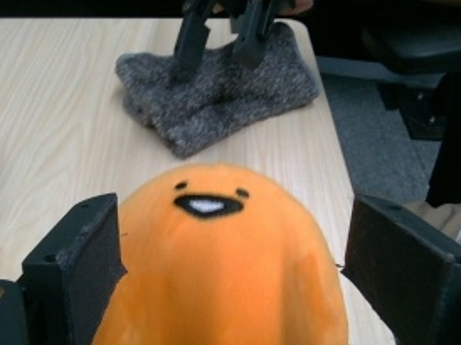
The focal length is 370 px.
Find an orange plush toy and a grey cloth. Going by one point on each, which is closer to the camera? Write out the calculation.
Orange plush toy: at (224, 323), depth ≈ 11.8 cm
Grey cloth: at (196, 111), depth ≈ 31.5 cm
Depths: 11.8 < 31.5
Answer: orange plush toy
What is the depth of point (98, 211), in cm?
8.9
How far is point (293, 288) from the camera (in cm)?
13.4
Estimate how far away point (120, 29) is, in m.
0.46
